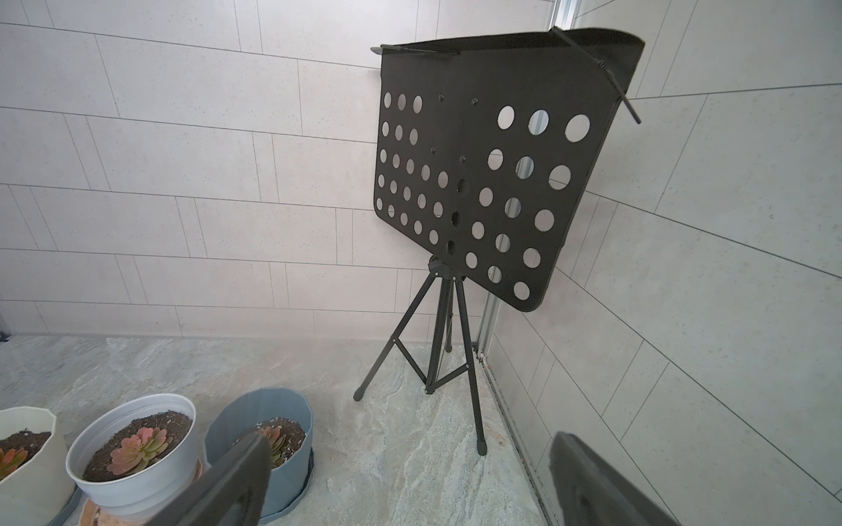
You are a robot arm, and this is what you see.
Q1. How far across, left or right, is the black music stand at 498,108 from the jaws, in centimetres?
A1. Probably 10.4 centimetres right.

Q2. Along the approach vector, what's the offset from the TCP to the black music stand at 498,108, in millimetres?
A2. The black music stand at 498,108 is 339 millimetres ahead.

